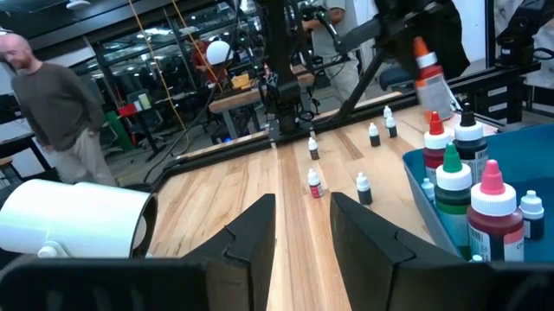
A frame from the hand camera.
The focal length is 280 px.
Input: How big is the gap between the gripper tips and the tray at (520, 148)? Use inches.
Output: Roughly 14.8 in.
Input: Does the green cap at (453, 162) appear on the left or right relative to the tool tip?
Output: Right.
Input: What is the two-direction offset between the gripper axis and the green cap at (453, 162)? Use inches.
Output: 5.6 in right and 1.3 in down.
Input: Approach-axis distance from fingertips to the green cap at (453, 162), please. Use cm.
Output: Roughly 13.2 cm.
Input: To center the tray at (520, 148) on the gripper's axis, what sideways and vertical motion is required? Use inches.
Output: 11.4 in right and 2.0 in down.
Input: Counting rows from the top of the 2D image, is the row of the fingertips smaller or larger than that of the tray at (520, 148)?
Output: Larger.
